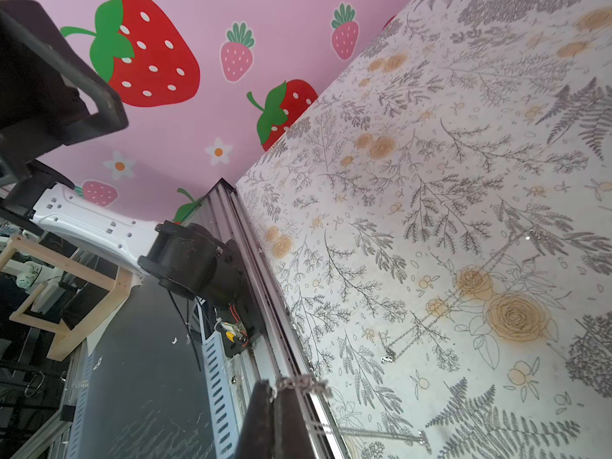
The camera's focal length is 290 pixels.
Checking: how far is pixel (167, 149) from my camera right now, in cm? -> 59.4 centimetres.
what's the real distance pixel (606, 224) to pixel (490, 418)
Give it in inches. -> 6.6 inches.
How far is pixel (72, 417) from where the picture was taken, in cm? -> 53.7 centimetres.
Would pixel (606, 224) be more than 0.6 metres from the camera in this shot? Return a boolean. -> False
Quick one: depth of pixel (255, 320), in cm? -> 39.1 centimetres.
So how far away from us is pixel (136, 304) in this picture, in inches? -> 24.2 inches.
